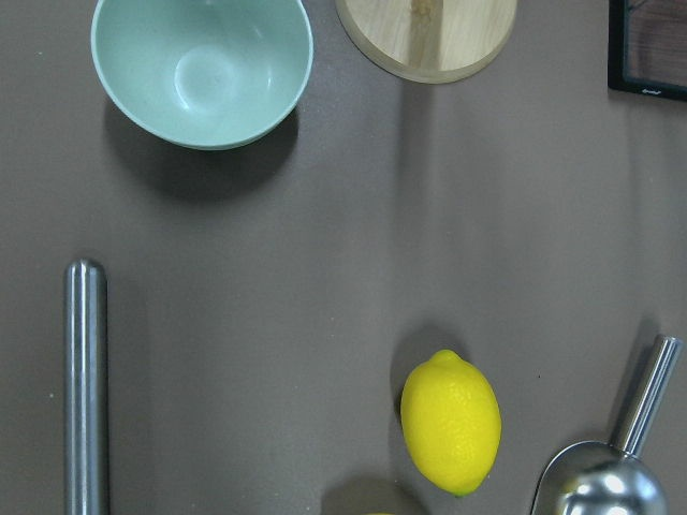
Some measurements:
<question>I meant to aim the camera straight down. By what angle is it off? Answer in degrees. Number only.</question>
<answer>10</answer>
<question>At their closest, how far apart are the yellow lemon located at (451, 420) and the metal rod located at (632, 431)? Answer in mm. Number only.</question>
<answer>117</answer>
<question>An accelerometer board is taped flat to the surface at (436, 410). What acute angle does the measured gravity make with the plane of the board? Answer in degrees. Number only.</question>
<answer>57</answer>
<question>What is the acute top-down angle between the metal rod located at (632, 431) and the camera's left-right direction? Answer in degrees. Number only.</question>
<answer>67</answer>
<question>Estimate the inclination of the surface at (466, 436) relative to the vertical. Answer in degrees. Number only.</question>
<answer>85</answer>
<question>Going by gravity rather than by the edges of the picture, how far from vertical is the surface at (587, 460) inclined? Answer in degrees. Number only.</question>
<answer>40</answer>
